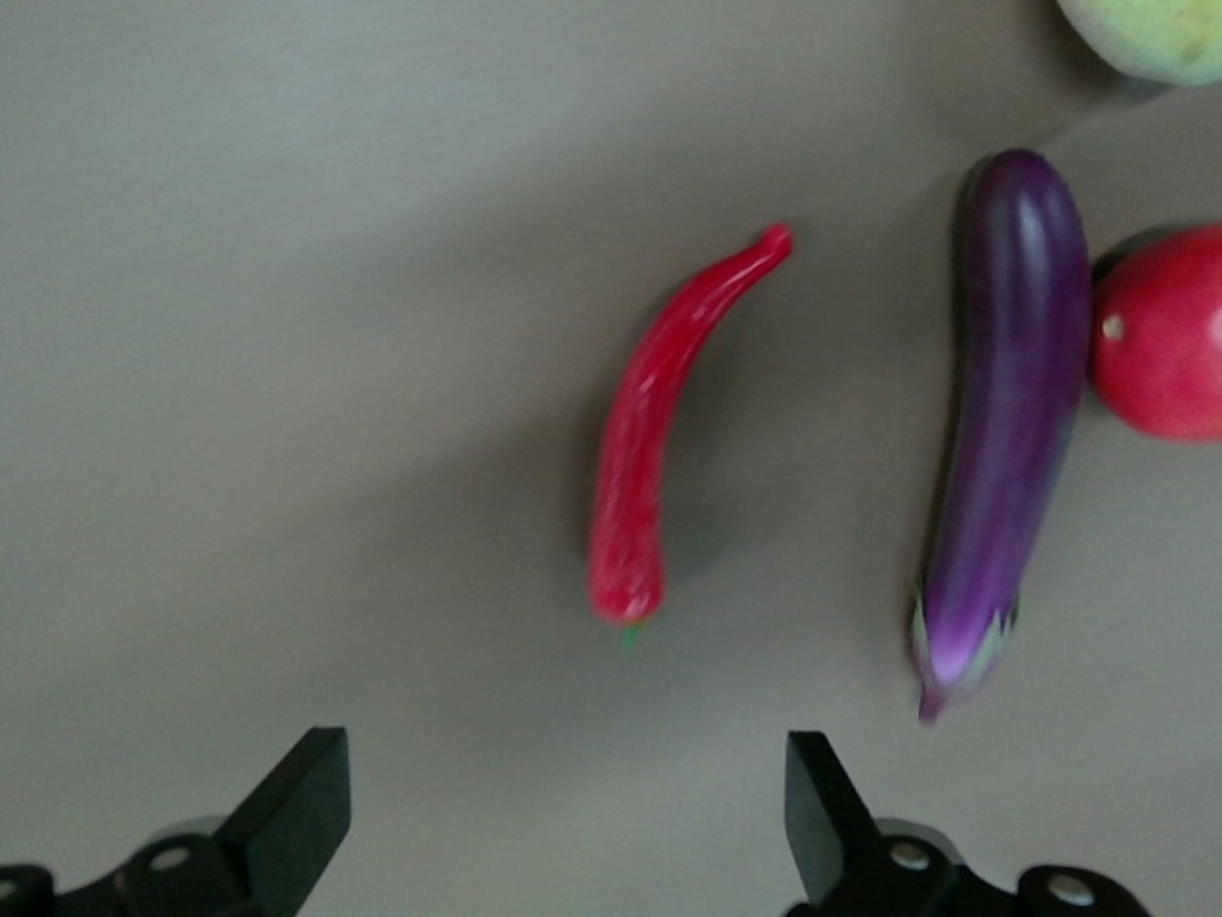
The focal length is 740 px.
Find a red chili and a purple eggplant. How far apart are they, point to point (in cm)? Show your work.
Red chili: pixel (625, 545), depth ~ 28.0 cm
Purple eggplant: pixel (1024, 266), depth ~ 25.1 cm
Gap in the image plane ~ 16.8 cm
Depth gap = 28.0 - 25.1 = 2.9 cm
Total distance = sqrt(gap in the image plane**2 + depth gap**2) = sqrt(16.8**2 + 2.9**2) = 17.0 cm
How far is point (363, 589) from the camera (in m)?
0.302
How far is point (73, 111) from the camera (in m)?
0.222
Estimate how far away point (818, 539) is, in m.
0.321
